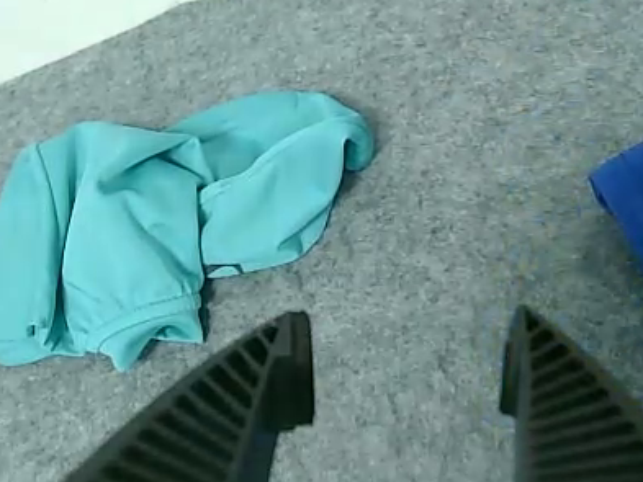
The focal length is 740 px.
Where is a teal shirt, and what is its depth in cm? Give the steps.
Location: (148, 226)
Edges: (135, 128), (169, 339)
Size in pixels = sqrt((169 - 135)^2 + (339 - 128)^2) = 214 px
Actual size ≈ 11.3 cm
Depth = focal length * actual size / size in pixels = 740 * 11.3 / 214 = 39.1 cm
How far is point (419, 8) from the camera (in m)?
0.440
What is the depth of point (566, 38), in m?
0.403
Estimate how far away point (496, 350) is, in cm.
33.9
